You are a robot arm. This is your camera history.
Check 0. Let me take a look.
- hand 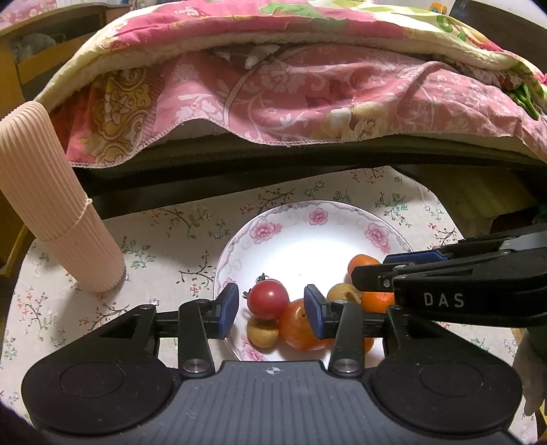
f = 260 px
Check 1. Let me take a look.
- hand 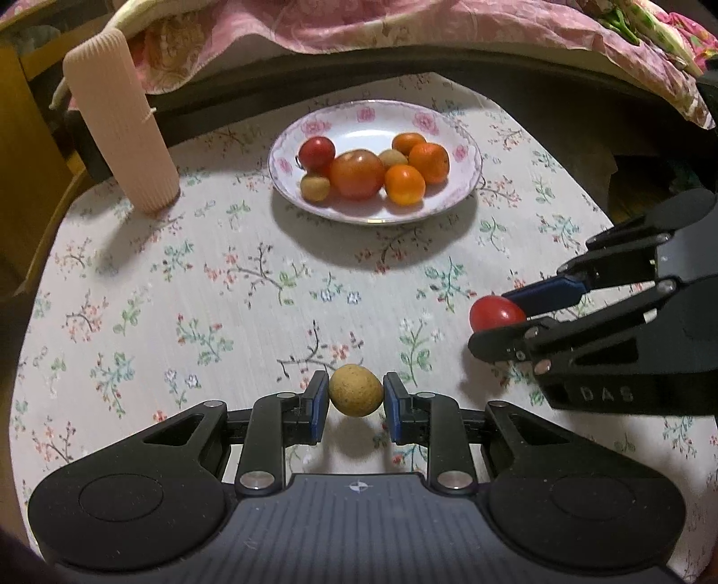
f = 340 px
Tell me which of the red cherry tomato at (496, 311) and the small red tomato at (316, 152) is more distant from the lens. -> The small red tomato
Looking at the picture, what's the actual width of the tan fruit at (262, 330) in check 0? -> 2.4 cm
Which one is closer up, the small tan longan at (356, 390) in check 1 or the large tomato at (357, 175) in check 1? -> The small tan longan
